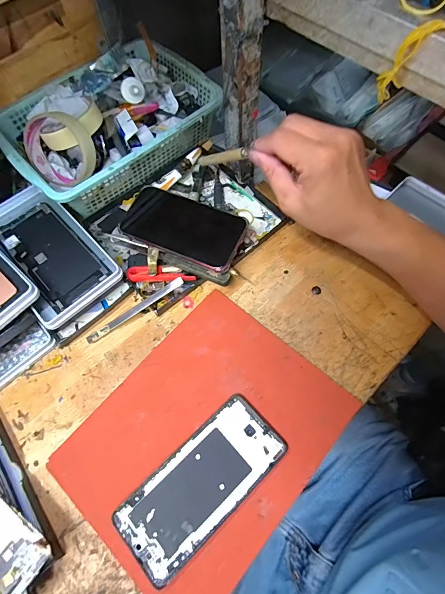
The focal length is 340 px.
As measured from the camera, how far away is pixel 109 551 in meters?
0.301

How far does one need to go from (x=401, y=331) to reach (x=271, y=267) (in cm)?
16.1

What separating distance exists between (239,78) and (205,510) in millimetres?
410

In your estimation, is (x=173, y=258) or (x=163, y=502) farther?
(x=173, y=258)

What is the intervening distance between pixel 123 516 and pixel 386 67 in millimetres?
432

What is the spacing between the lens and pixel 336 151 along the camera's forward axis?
10.70 inches

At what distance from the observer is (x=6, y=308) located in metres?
0.334

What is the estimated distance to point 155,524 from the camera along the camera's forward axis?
29.8 cm

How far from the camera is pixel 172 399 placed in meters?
0.352

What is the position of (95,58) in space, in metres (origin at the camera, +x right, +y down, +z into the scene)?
(-0.175, -0.329, 0.466)

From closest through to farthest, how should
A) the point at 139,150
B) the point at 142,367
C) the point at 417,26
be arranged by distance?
the point at 417,26
the point at 142,367
the point at 139,150

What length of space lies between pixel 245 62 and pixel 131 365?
1.076ft

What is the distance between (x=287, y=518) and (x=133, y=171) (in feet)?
1.620

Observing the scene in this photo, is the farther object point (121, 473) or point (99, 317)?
point (99, 317)

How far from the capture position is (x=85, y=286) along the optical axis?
1.235 ft

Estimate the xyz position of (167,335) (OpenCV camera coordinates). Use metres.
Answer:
(-0.063, 0.044, 0.384)

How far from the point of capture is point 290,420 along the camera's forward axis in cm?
33.3

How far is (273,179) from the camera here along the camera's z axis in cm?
31.8

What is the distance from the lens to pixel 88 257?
393 mm

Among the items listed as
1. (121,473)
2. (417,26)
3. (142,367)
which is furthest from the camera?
(142,367)

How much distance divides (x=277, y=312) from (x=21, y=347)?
285 mm

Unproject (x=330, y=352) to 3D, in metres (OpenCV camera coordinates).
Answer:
(0.117, 0.060, 0.368)

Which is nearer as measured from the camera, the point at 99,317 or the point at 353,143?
the point at 353,143
